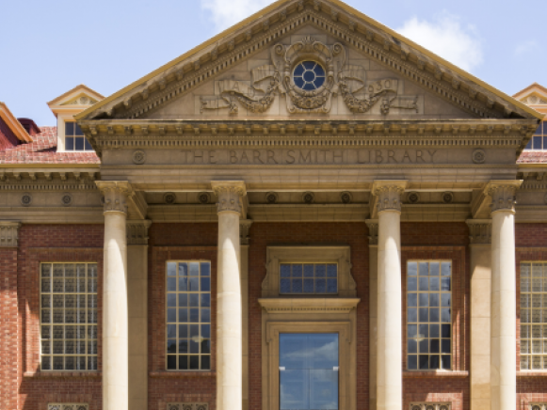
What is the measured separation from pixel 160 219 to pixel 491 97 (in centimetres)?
1079

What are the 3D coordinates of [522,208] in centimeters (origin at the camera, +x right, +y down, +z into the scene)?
(756, 10, 2898)

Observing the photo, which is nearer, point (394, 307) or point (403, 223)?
point (394, 307)

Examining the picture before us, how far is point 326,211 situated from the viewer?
29.3 meters

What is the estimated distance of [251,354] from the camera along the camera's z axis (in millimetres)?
29052

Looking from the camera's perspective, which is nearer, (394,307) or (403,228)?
(394,307)

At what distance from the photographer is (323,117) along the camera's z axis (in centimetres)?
2544

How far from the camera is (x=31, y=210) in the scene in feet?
96.7

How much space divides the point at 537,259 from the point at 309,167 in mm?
8324

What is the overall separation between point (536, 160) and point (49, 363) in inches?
633

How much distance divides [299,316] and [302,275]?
50.5 inches

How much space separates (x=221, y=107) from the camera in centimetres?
2561

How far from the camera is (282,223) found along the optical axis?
29617 mm

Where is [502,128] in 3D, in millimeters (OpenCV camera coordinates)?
(5996, -2010, 25051)

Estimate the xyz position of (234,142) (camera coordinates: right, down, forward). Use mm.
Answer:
(-1017, -1656, 25589)

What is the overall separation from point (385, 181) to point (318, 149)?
6.52 ft

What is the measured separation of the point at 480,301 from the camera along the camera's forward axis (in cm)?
2743

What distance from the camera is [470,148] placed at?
83.1 ft

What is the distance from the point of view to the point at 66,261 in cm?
2955

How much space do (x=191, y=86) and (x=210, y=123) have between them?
1.23 meters
